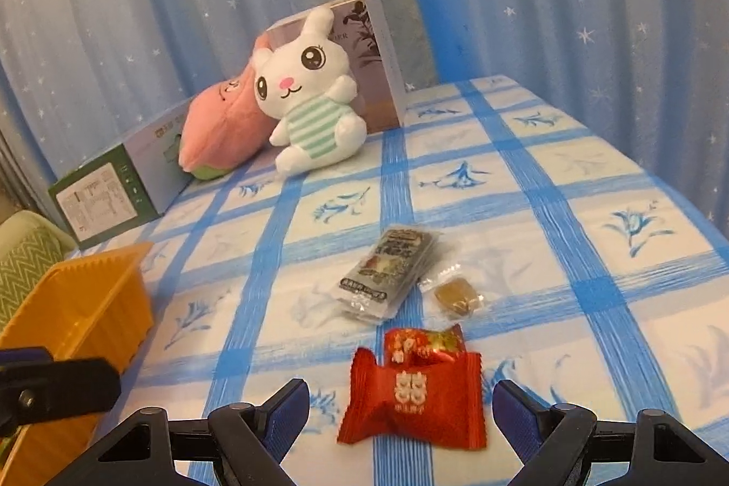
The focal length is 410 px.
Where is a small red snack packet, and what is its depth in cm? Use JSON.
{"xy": [427, 403], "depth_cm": 17.4}
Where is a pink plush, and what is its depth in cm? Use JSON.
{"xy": [226, 127], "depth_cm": 49.2}
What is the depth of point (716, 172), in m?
0.621
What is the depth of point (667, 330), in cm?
18.8
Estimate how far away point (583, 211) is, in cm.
28.0
